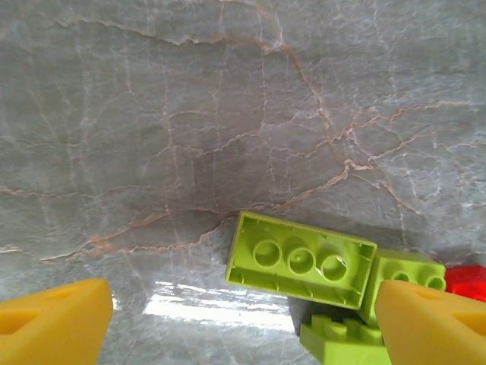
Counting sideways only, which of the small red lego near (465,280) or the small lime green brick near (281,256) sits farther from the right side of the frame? The small lime green brick
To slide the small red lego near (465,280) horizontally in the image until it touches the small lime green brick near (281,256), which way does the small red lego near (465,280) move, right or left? Left
